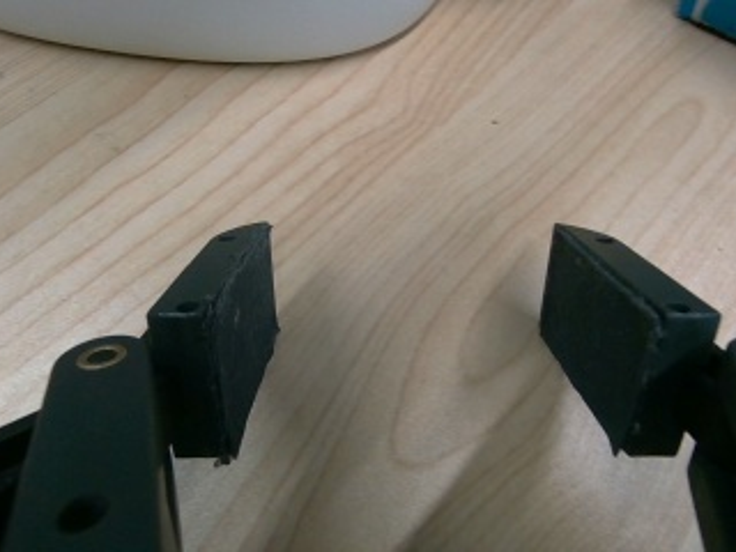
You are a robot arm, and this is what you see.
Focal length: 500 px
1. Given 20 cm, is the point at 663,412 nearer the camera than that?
yes
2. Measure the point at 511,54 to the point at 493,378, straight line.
9.7 cm
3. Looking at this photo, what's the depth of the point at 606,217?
12.0 cm
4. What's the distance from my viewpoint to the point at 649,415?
7.1 cm
